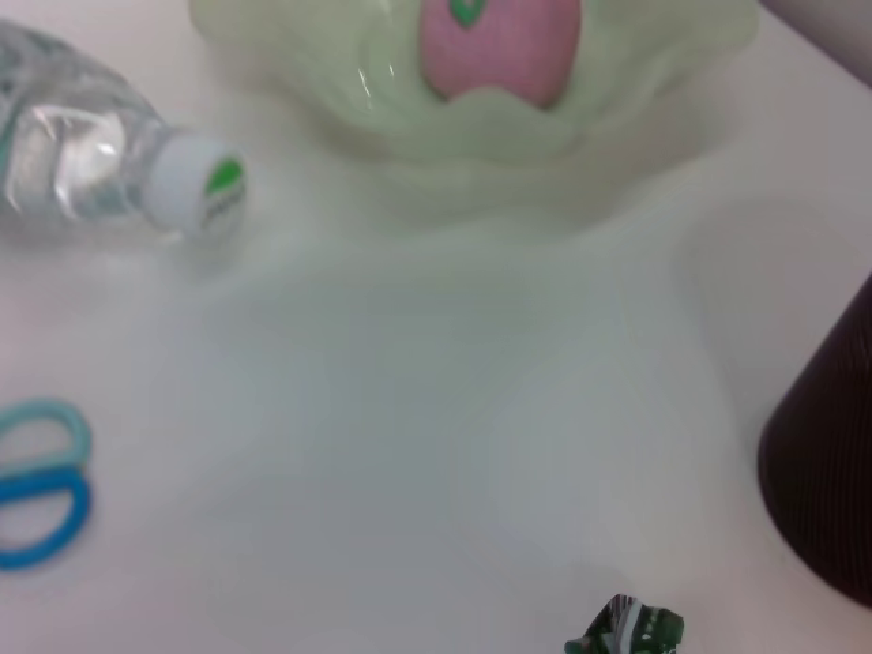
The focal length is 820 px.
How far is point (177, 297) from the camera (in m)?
0.28
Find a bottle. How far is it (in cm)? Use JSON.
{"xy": [89, 156], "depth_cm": 26.5}
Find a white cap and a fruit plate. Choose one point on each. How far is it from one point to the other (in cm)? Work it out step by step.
White cap: pixel (195, 191), depth ≈ 25.8 cm
Fruit plate: pixel (346, 53), depth ≈ 35.7 cm
Gap in the image plane ≈ 8.4 cm
Depth gap = 35.7 - 25.8 = 9.9 cm
Straight-line distance = √(gap in the image plane² + depth gap²) = √(8.4² + 9.9²) = 13.0 cm
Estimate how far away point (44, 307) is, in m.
0.28
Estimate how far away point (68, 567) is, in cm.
22.8
